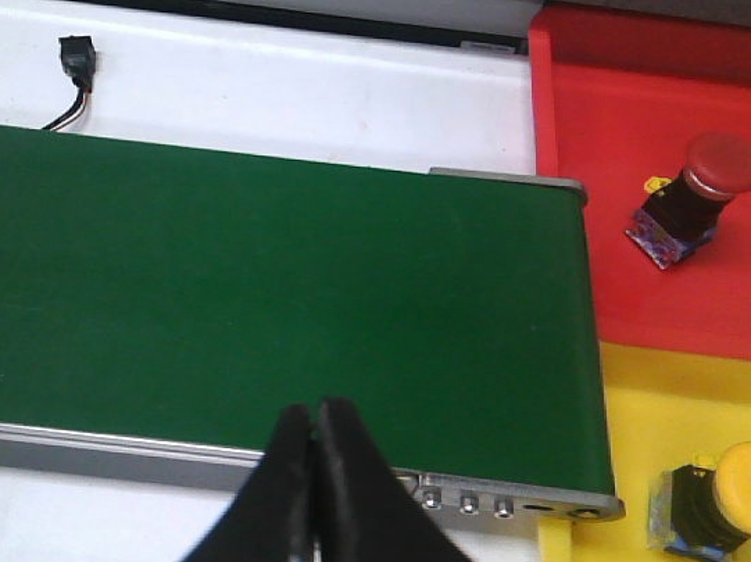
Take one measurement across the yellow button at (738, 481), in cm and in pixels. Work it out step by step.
Actual size ≈ 3.1 cm
Edge pixels: (738, 444), (738, 528)
Size in pixels = 528 − 444 = 84 px
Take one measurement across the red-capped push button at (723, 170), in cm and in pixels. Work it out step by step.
Actual size ≈ 3.5 cm
Edge pixels: (723, 133), (723, 199)
Size in pixels = 199 − 133 = 66 px
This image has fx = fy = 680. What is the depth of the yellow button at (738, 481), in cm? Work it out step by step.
Distance = focal length × actual size ÷ size in pixels = 680 × 3.1 ÷ 84 = 25.1 cm
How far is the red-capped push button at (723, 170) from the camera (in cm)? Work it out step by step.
Distance = focal length × actual size ÷ size in pixels = 680 × 3.5 ÷ 66 = 36.1 cm
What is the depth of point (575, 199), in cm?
33.8
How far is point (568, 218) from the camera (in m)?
0.332
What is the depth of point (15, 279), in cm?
30.3
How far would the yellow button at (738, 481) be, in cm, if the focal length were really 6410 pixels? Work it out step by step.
Distance = focal length × actual size ÷ size in pixels = 6410 × 3.1 ÷ 84 = 236.6 cm
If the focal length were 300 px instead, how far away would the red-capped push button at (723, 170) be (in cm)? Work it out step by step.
Distance = focal length × actual size ÷ size in pixels = 300 × 3.5 ÷ 66 = 15.9 cm
